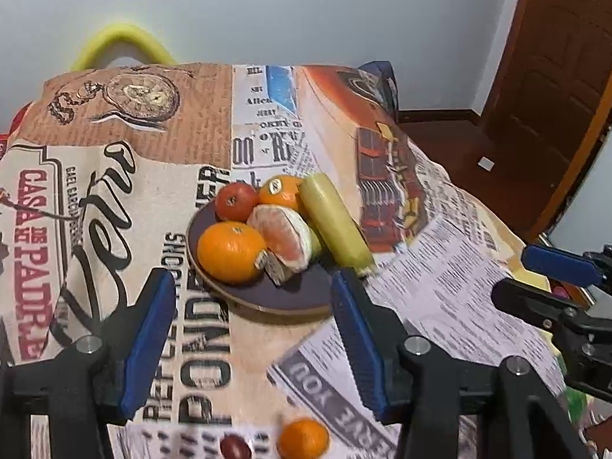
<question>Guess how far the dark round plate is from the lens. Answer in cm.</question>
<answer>~32.2 cm</answer>
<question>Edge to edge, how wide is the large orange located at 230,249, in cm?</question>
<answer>~5.7 cm</answer>
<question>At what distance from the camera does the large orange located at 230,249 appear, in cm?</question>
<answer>~30.5 cm</answer>
